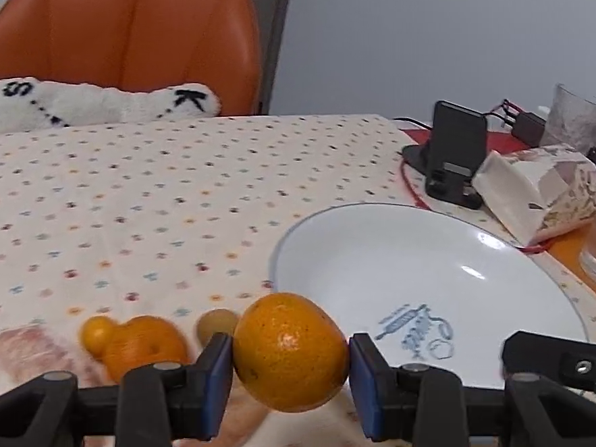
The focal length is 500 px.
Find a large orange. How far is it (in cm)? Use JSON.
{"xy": [289, 346], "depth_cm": 13.6}
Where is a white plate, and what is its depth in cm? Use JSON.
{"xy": [439, 291], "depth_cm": 34.5}
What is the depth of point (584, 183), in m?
0.43
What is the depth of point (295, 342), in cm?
13.6
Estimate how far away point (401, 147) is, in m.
0.58
